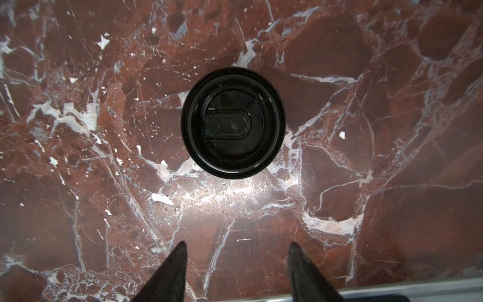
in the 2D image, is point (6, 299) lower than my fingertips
Yes

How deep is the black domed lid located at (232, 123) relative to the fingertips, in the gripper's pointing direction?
Approx. 4 in

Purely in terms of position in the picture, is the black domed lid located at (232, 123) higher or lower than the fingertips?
Higher

